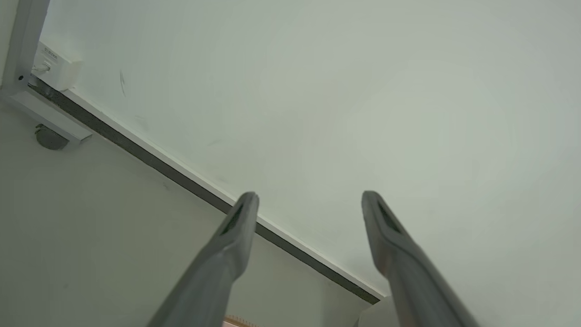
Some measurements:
Along the optical axis, what's the offset from the point at 25,323 to the point at 566,5? 4.7 inches
does the camera sit more than 50 inches from the point at 536,99
Write 1 for yes and 0 for no. 0
If I'm looking through this camera, how far away is the point at 456,136? 25.4 inches
Estimate, in the real 3D scene, the distance from the point at 50,51 to the point at 320,75. 24.4 inches
Give an estimate of the distance between the point at 566,5 and the point at 25,323. 45.5 inches
Please report the distance between the lens and the point at 50,51. 23.5 inches
Where along the depth axis is the point at 576,211, counting from the camera? 27.4 inches
